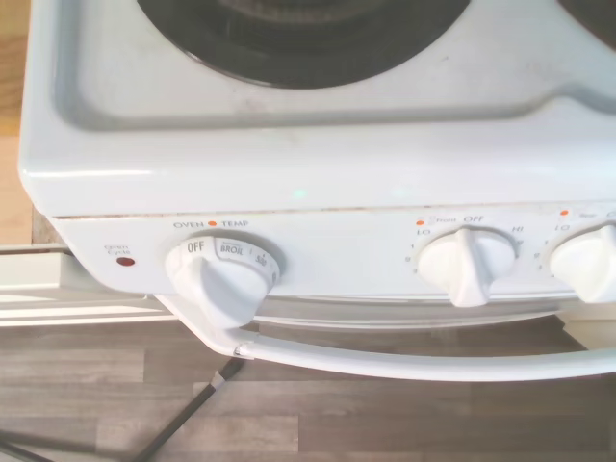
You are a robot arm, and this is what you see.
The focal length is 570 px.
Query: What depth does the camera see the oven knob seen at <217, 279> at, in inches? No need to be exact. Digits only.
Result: 11
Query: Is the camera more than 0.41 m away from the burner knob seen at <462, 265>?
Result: No
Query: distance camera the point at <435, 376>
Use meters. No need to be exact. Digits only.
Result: 0.39
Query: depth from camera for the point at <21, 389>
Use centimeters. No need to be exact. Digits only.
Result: 118
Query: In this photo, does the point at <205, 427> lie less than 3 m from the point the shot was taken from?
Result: Yes
